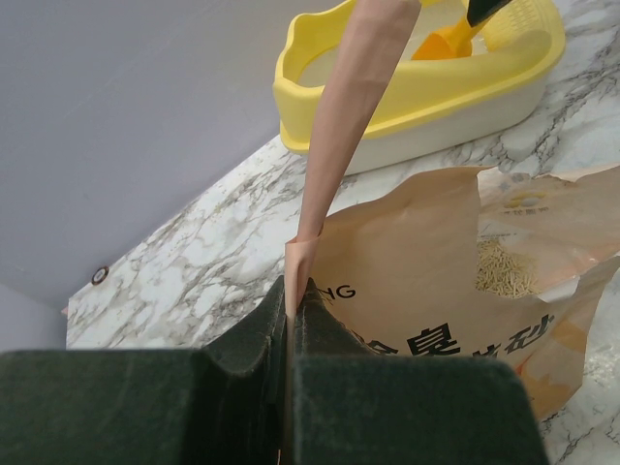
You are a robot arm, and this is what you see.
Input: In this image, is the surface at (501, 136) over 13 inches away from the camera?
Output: yes
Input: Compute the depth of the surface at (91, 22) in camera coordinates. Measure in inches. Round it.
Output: 20 inches
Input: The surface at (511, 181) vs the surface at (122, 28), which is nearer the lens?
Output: the surface at (511, 181)
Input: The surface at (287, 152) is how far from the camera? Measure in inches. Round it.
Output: 26 inches
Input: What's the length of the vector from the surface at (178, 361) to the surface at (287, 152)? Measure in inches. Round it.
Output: 26 inches
